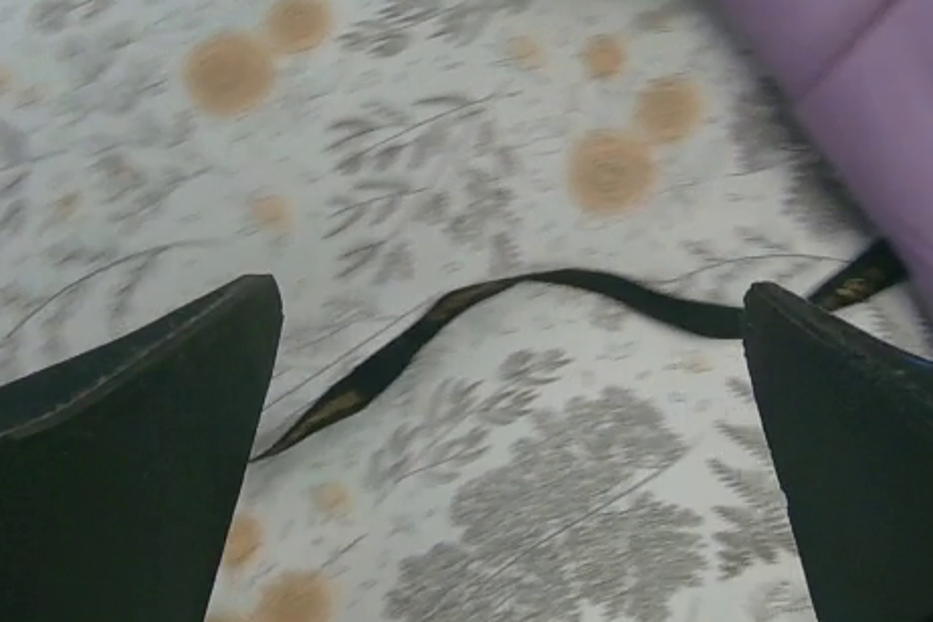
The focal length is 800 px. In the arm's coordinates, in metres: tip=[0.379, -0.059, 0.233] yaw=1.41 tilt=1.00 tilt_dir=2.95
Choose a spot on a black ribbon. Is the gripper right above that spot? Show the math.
Black ribbon: pixel (875, 273)
Going straight down, the gripper lands at: (492, 298)
Offset right in the image: about 0.176 m
Offset up in the image: about 0.011 m
Image right, in the arm's axes = (cos(yaw), sin(yaw)) = (cos(1.41), sin(1.41)) = (0.160, 0.987)
Image up, in the arm's axes = (-sin(yaw), cos(yaw)) = (-0.987, 0.160)
Move = offset right * image right + offset up * image up = 0.176 * (0.160, 0.987) + 0.011 * (-0.987, 0.160) = (0.017, 0.175) m
Target = tip + move = (0.379, -0.059) + (0.017, 0.175) = (0.396, 0.116) m
Distance to move = sqrt(0.017^2 + 0.175^2) = 0.176 m
Lined up (within 0.02 m)? 0.176 >= 0.02, so no
